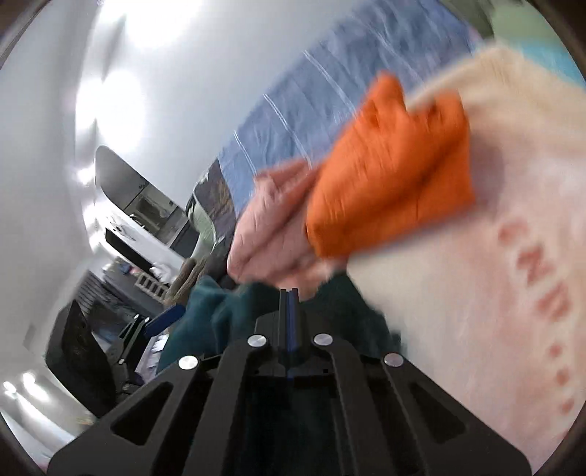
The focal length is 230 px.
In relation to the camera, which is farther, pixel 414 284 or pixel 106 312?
pixel 106 312

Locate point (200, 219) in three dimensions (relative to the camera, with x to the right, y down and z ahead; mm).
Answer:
(-734, -159, 1747)

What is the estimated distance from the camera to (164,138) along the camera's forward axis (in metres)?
1.519

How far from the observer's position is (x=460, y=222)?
175 mm

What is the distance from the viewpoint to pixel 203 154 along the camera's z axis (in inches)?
59.82

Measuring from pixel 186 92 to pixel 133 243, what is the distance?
2.810 metres

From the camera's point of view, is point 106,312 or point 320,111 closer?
point 320,111

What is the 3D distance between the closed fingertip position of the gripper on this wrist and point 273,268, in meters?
0.307

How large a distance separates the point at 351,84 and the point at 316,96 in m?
0.176

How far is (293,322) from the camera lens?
0.313ft

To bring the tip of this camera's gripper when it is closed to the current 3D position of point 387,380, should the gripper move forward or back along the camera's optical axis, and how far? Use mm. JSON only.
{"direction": "back", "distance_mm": 68}

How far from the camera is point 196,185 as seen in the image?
160.1cm

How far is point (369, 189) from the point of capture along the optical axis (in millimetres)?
236

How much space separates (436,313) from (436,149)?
0.532ft

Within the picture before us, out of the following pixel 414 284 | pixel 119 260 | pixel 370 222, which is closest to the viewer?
pixel 414 284

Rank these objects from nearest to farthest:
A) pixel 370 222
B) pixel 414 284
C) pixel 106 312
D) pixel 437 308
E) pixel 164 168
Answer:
pixel 437 308
pixel 414 284
pixel 370 222
pixel 164 168
pixel 106 312

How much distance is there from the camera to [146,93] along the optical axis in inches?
48.93

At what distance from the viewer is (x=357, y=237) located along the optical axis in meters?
0.274

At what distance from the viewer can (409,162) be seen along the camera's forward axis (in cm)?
19.9

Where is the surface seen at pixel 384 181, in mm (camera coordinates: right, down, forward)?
(102, -62, 222)

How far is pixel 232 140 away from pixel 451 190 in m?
1.304

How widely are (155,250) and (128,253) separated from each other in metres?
0.984

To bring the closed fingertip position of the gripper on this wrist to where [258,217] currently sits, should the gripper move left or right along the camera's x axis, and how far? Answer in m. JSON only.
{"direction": "left", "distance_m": 0.058}

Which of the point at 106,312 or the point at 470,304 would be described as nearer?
the point at 470,304

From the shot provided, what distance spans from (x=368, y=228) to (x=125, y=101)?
7.331 feet

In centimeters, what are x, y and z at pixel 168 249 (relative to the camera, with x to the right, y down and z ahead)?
(-183.4, 15.6, 306.3)

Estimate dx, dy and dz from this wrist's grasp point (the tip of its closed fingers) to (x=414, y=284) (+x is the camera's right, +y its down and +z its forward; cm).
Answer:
(11.7, 0.7, 5.8)
